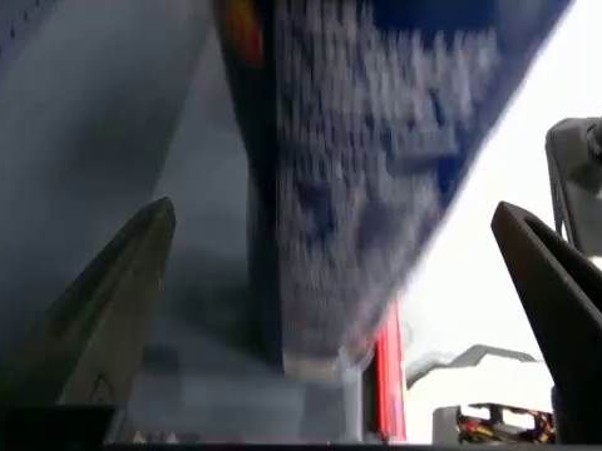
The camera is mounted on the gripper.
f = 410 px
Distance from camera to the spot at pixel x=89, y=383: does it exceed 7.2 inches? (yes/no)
no

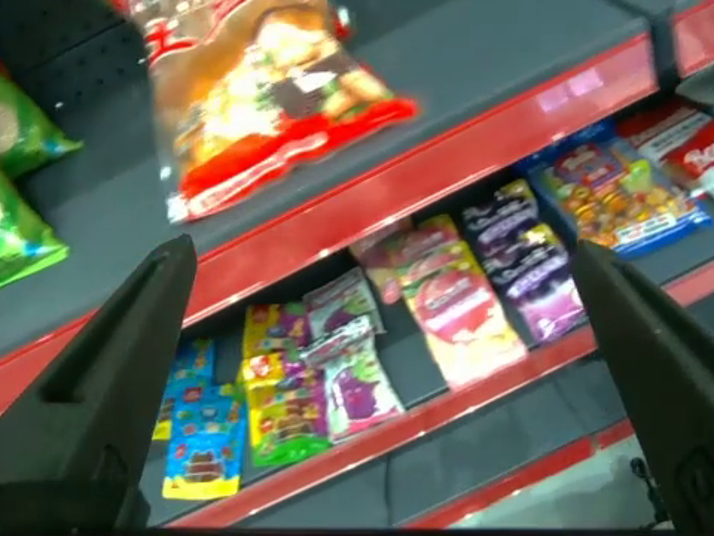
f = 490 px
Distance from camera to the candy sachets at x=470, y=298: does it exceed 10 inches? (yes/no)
yes

